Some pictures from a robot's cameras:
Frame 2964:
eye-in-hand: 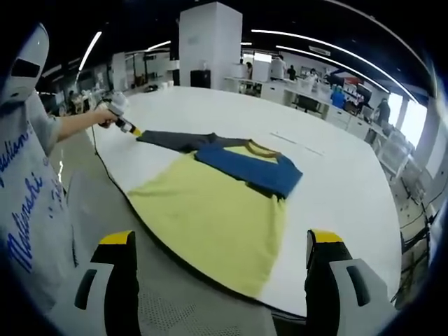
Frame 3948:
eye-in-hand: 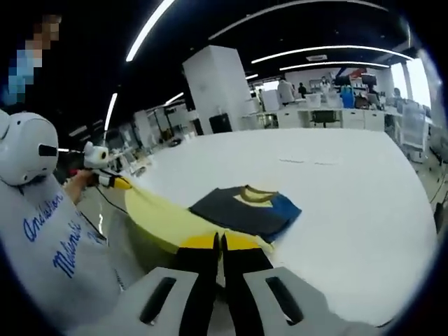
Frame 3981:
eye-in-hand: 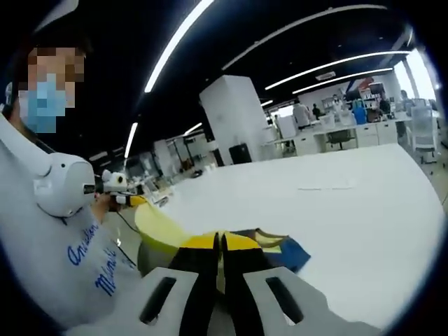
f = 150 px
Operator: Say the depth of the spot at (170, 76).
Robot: approx. 101.8 inches
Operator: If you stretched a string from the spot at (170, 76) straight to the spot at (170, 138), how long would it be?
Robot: approx. 158.0 inches
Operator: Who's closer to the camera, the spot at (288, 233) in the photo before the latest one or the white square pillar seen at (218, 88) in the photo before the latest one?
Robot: the spot at (288, 233) in the photo before the latest one
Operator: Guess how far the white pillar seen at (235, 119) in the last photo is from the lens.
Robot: approx. 125.5 inches
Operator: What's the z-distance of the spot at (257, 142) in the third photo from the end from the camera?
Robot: approx. 21.8 inches
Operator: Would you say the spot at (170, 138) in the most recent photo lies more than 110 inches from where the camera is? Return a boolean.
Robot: true
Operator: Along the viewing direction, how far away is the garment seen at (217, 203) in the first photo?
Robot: approx. 13.1 inches
